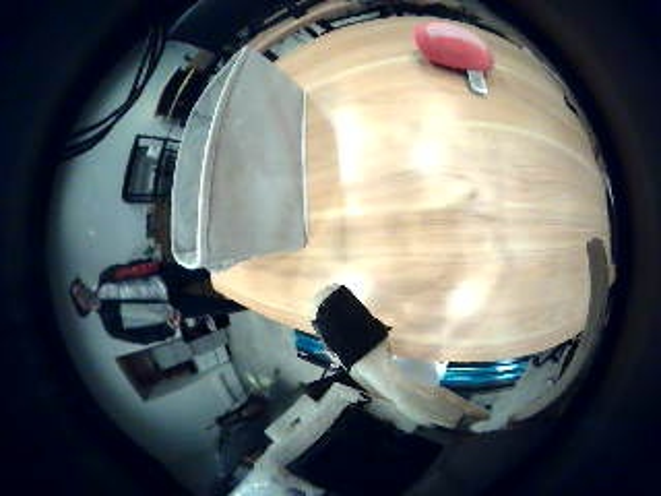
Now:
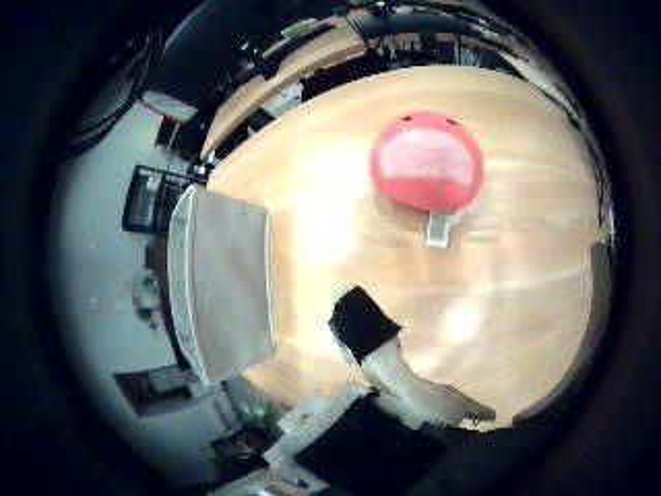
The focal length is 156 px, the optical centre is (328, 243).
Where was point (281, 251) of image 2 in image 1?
[324, 113]
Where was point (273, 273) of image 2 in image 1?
[312, 138]
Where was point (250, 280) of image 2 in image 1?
[288, 134]
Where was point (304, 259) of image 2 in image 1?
[355, 110]
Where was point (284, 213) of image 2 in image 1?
[326, 86]
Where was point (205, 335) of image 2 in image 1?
[220, 164]
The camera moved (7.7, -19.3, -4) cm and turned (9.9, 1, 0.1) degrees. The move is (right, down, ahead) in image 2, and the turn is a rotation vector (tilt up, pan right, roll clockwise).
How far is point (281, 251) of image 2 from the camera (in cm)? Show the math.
Same point in image 1: (324, 113)
Lens distortion: too large to triangulate
Estimated depth ≈ 28.8 cm
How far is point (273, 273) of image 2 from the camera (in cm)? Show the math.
Same point in image 1: (312, 138)
Lens distortion: too large to triangulate
Estimated depth ≈ 29.5 cm
